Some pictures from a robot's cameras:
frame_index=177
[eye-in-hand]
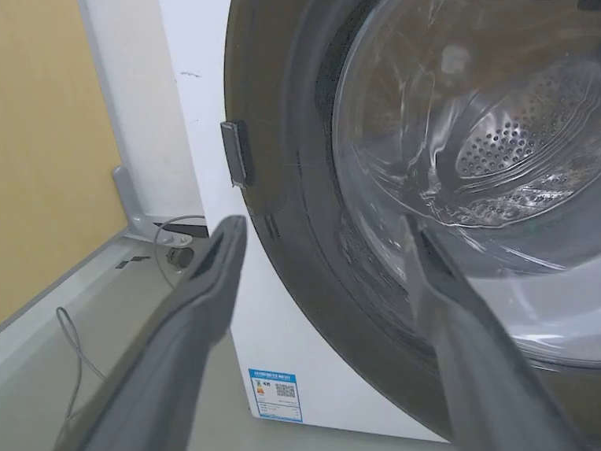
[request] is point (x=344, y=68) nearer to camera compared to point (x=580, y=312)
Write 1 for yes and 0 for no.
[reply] 1
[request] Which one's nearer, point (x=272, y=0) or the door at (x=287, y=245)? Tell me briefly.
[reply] point (x=272, y=0)
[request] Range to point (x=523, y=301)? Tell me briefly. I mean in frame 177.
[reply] It's 15.9 inches away.
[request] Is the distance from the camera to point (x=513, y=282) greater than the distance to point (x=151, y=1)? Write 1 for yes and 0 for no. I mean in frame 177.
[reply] 0
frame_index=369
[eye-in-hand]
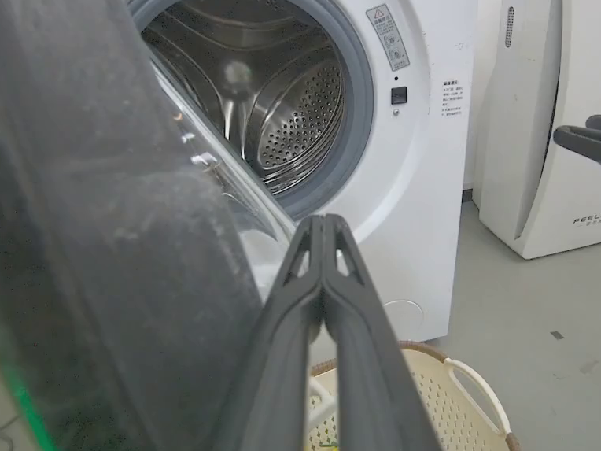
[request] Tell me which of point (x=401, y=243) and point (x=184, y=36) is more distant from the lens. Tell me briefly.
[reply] It would be point (x=184, y=36).
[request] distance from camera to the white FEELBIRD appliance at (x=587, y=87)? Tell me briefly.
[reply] It's about 26.4 inches away.
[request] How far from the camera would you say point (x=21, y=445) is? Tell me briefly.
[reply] 26.6 inches from the camera.
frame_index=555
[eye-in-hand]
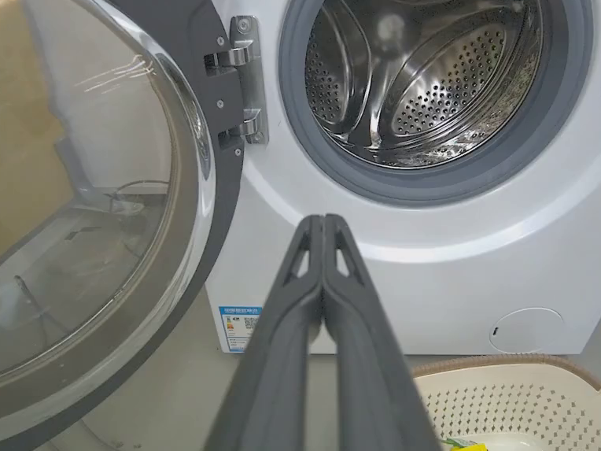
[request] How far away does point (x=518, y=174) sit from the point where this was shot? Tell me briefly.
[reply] That's 18.1 inches.
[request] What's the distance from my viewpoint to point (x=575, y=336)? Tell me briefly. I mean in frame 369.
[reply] Estimated at 27.8 inches.
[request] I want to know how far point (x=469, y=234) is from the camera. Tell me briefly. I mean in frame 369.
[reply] Point (x=469, y=234) sits about 40.5 inches away.
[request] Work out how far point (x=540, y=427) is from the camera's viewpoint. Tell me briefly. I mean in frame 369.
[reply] I'd estimate 22.5 inches.
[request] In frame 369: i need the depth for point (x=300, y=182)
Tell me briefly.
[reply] 22.2 inches, roughly.
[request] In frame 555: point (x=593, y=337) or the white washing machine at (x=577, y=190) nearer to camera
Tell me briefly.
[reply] The closer one is the white washing machine at (x=577, y=190).
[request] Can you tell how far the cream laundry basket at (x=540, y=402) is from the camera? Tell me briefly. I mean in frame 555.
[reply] The camera is 19.8 inches from the cream laundry basket at (x=540, y=402).
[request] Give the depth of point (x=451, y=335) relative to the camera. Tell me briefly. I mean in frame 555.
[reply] 23.9 inches, roughly.
